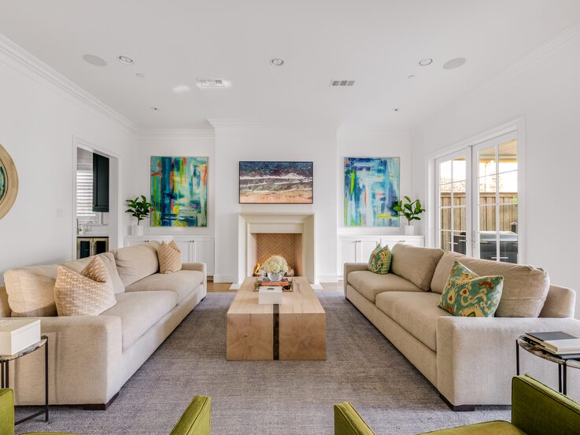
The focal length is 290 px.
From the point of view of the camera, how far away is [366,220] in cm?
592

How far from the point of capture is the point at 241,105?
4434mm

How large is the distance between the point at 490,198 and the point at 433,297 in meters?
2.14

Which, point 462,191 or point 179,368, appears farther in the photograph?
point 462,191

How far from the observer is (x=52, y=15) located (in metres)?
2.37

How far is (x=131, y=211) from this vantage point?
5.35 metres

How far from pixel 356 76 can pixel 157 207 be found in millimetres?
4256

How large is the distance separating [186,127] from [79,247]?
323 cm

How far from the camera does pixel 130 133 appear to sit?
536 centimetres

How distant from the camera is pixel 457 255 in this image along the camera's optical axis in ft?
9.81

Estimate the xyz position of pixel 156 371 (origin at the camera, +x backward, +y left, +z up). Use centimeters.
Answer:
(-215, 100, -115)

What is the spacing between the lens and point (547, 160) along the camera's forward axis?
10.2 feet

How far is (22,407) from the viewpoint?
1704mm

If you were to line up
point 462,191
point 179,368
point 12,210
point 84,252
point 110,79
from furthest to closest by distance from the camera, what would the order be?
point 84,252, point 462,191, point 110,79, point 12,210, point 179,368

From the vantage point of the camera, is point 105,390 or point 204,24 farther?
point 204,24

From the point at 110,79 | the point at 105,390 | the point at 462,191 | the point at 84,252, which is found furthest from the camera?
the point at 84,252

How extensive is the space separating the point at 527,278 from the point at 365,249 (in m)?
3.60

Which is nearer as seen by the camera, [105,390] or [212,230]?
[105,390]

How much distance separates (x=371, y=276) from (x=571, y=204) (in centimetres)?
198

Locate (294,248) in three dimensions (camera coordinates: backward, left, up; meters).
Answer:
(-5.50, -0.08, -0.59)

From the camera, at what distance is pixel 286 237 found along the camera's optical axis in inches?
217

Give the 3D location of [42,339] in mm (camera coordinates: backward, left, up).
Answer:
(-1563, 1372, -676)

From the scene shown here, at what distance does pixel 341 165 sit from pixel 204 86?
10.3 ft
